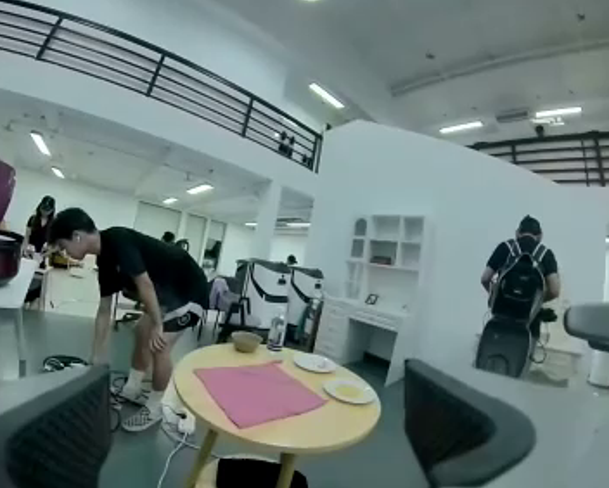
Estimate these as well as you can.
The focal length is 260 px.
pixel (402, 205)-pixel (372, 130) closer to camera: pixel (402, 205)
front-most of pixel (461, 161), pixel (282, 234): pixel (461, 161)
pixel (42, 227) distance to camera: 2.27 metres
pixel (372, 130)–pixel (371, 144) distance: 0.26 metres
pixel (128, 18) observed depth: 2.44 metres
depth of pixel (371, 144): 3.89 metres
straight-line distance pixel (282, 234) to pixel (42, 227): 4.61 metres
